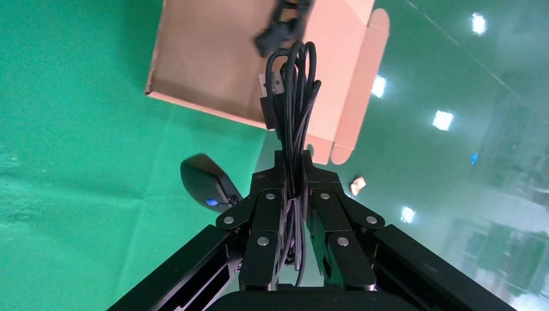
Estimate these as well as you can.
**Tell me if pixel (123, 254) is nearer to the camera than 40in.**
Yes.

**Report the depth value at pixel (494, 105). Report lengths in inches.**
32.5in from the camera.

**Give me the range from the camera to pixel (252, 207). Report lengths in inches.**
Its depth is about 4.3in.

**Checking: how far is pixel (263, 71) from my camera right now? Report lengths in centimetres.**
It's roughly 43.5cm from the lens.

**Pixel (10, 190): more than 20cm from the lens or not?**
Yes.

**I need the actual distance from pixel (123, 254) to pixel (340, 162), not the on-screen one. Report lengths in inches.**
It comes to 15.7in.

